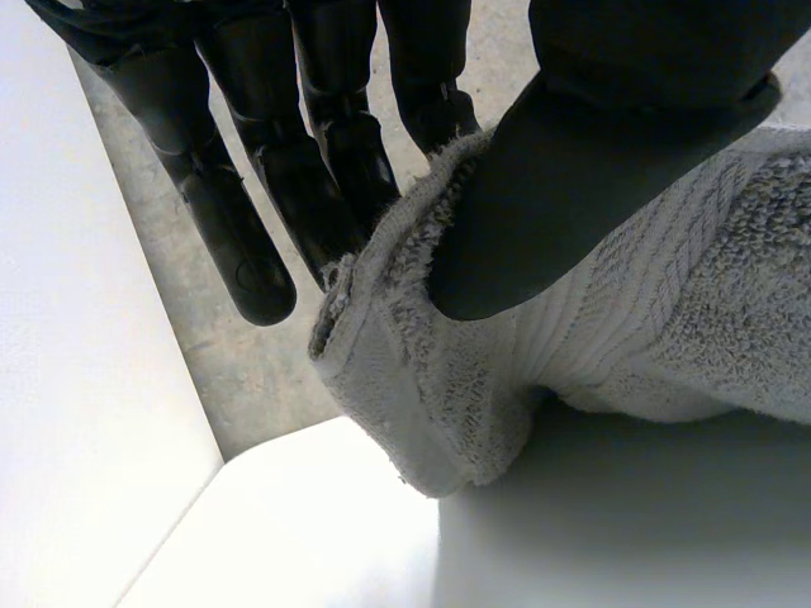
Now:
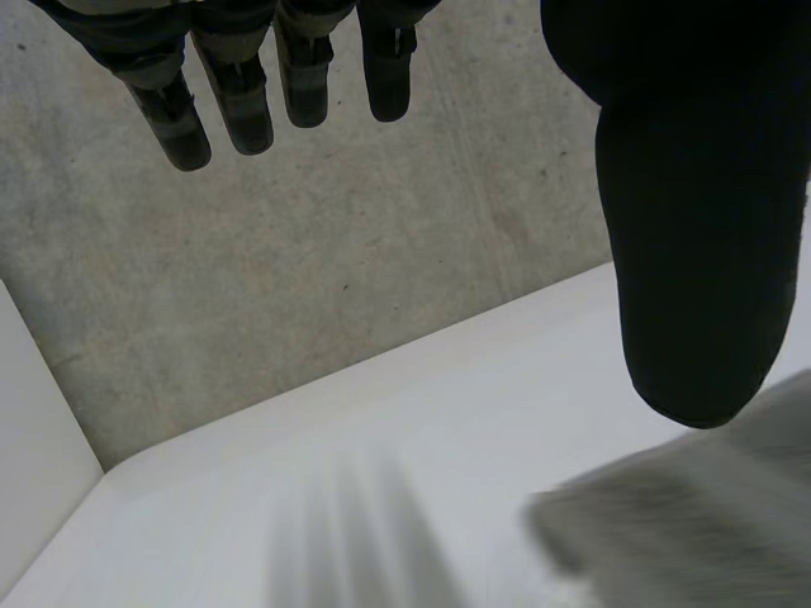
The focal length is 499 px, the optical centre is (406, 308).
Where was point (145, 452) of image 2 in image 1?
[263, 445]
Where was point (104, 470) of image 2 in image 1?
[224, 460]
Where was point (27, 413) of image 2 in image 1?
[163, 392]
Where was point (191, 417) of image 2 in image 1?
[310, 412]
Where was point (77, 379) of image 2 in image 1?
[205, 365]
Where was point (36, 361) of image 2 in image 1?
[171, 344]
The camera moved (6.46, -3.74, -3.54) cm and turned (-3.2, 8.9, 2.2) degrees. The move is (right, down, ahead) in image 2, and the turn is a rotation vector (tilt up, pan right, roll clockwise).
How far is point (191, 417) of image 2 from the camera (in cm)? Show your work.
In image 1: (310, 412)
Lens distortion: small
Without the rotation = (310, 412) rotated by (3.2, -8.9, -2.2) degrees = (232, 392)
Shift in x = 232 − 191 = 41 px
Pixels from centre = 232 − 406 = -174 px
Depth = (focal length × move right − pixels from centre × move ahead) ÷ shift = (499 × 6.46 − (-174) × (-3.54)) ÷ 41 = (3223.54 − 615.96) ÷ 41 = 2607.58 ÷ 41 = 63.6 cm
